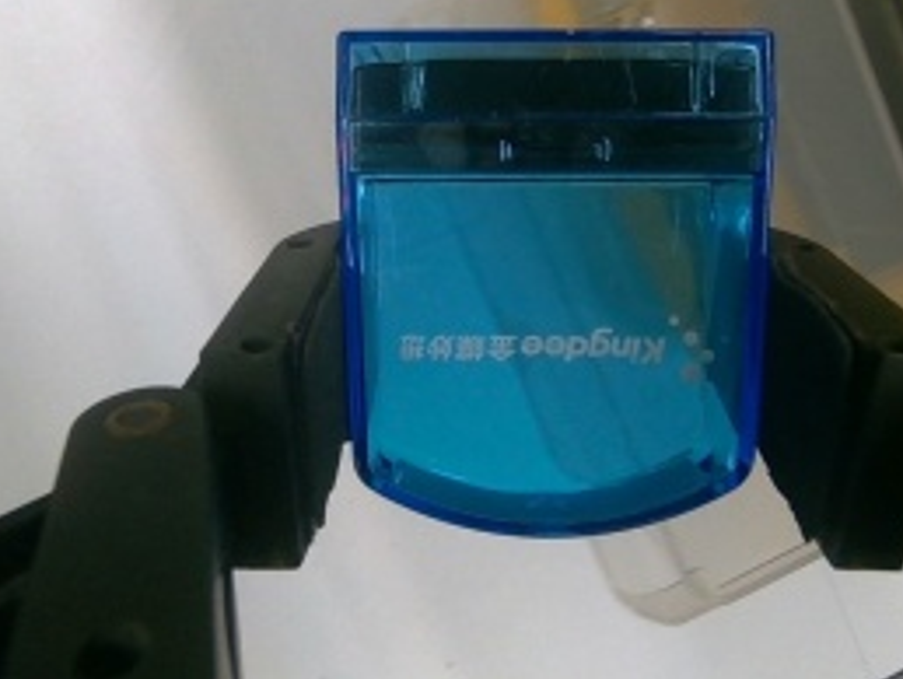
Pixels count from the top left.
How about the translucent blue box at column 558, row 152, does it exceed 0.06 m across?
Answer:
No
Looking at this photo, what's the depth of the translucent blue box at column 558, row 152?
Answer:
8.5 cm
